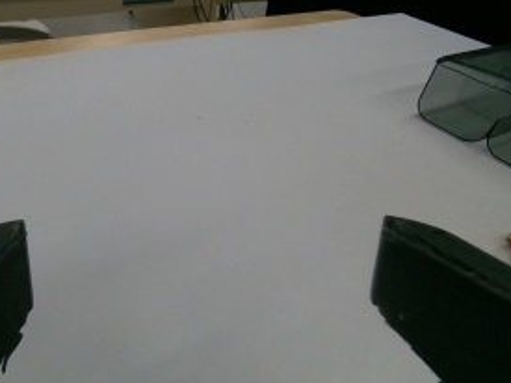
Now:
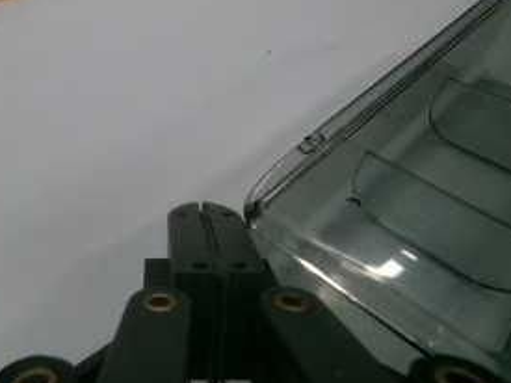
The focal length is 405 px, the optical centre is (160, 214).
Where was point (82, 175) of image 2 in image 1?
[45, 173]
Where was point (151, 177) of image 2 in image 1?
[89, 180]
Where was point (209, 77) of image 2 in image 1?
[150, 128]
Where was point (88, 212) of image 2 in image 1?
[41, 194]
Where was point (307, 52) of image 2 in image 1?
[224, 123]
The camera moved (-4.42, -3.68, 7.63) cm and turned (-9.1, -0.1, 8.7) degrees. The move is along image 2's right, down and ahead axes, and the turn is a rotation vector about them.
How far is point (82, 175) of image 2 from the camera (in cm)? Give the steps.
Same point in image 1: (45, 173)
Lens distortion: small
Corrected for the turn = (45, 173) rotated by (9.1, 0.1, -8.7) degrees = (33, 125)
Disparity in y = 125 - 175 = -50 px
Pixels from centre = 125 - 214 = -89 px
Depth = (focal length × move down - pixels from centre × move ahead) / disparity = (405 × (-3.68) - (-89) × 7.63) / (-50) = (-1490.4 - (-679.07)) / (-50) = -811.33 / (-50) = 16.2 cm
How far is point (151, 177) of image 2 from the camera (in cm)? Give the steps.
Same point in image 1: (89, 180)
Lens distortion: small
Corrected for the turn = (89, 180) rotated by (9.1, 0.1, -8.7) degrees = (79, 126)
Disparity in x = 79 - 151 = -72 px
Pixels from centre = 79 - 160 = -81 px
Depth = (focal length × move right - pixels from centre × move ahead) / disparity = (405 × (-4.42) - (-81) × 7.63) / (-72) = (-1790.1 - (-618.03)) / (-72) = -1172.07 / (-72) = 16.3 cm
